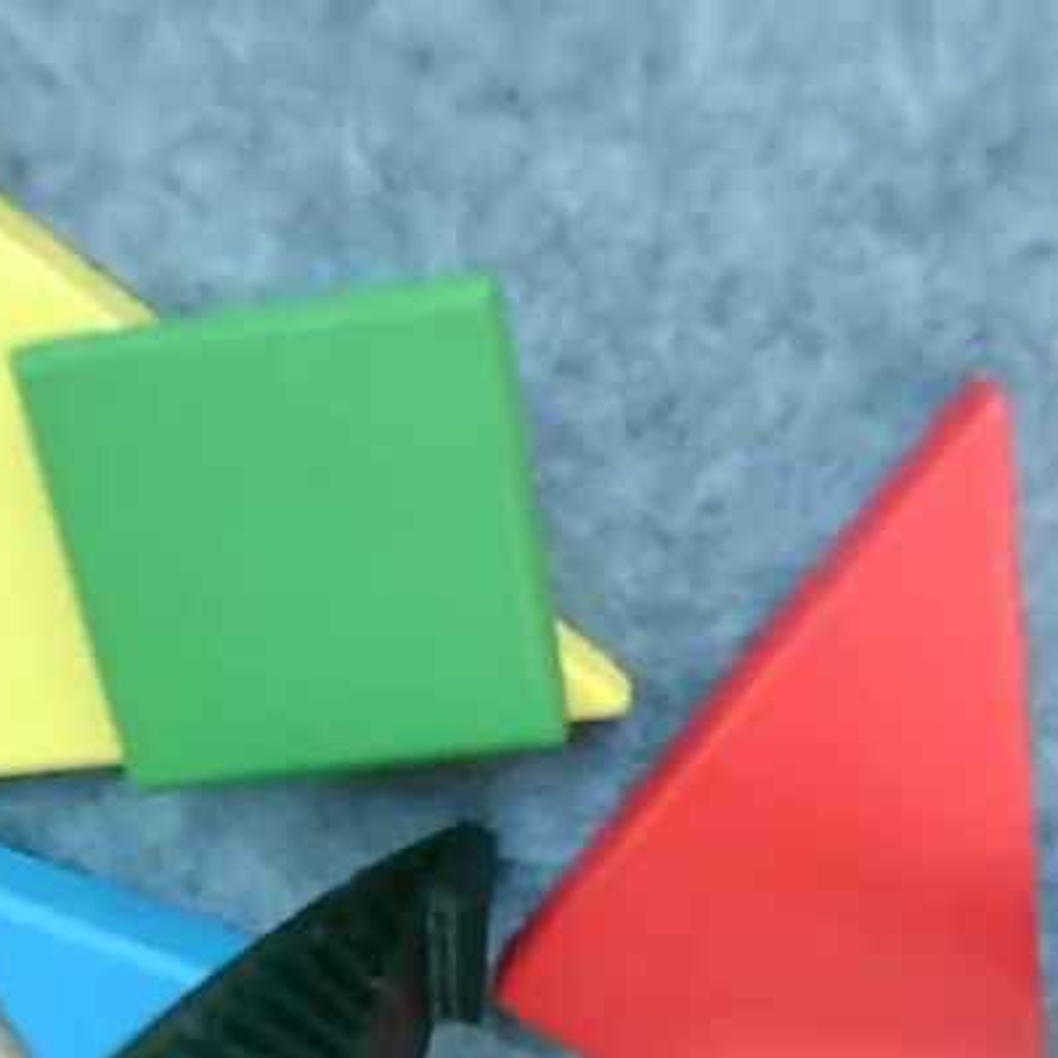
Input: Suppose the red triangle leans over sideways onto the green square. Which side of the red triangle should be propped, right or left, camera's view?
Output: left
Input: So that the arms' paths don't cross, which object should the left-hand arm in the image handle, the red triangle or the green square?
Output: the green square
